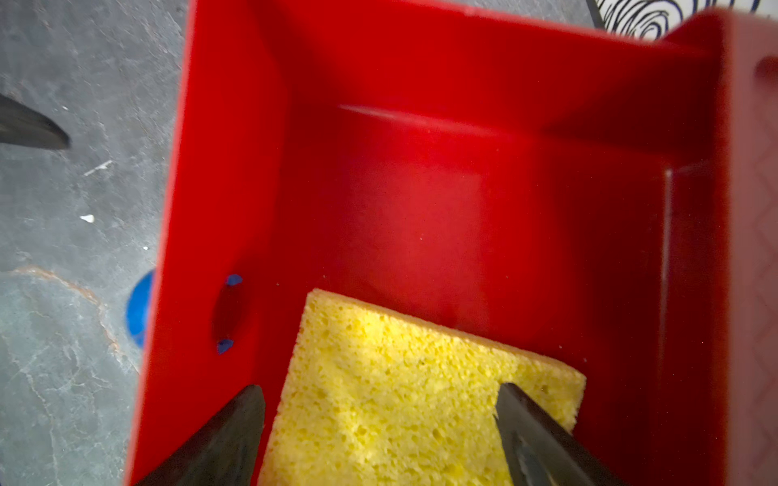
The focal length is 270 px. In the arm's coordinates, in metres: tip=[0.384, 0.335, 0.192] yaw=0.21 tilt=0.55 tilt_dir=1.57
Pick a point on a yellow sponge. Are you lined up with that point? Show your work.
Yellow sponge: at (409, 365)
Where the gripper would land: (374, 364)
Error right in the image ≈ 0.015 m
Error up in the image ≈ 0.000 m
Image right, in the arm's axes = (cos(yaw), sin(yaw)) = (cos(0.21), sin(0.21)) = (0.978, 0.208)
Image up, in the arm's axes = (-sin(yaw), cos(yaw)) = (-0.208, 0.978)
Move = error right × image right + error up × image up = 0.015 × (0.978, 0.208) + 0.000 × (-0.208, 0.978) = (0.015, 0.003) m
Goal = tip + move = (0.384, 0.335) + (0.015, 0.003) = (0.399, 0.338) m
Distance to move = √(0.015² + 0.003²) = 0.015 m
Lined up (within 0.02 m)? 0.015 < 0.02, so yes
